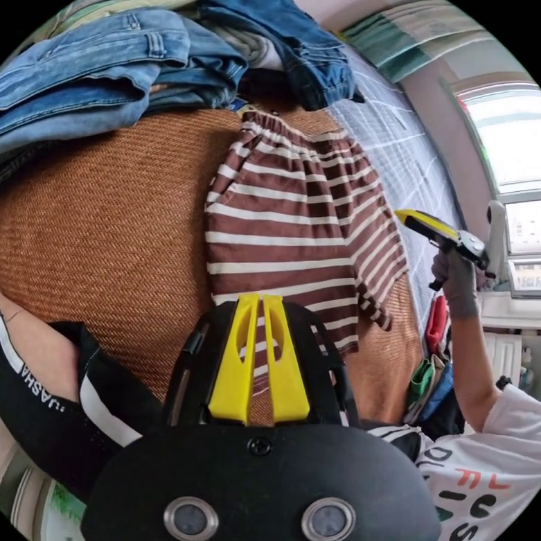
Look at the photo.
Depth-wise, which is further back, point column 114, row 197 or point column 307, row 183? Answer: Point column 307, row 183
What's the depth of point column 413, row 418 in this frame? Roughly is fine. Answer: 23in
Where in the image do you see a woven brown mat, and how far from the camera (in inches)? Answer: column 102, row 249, 8in
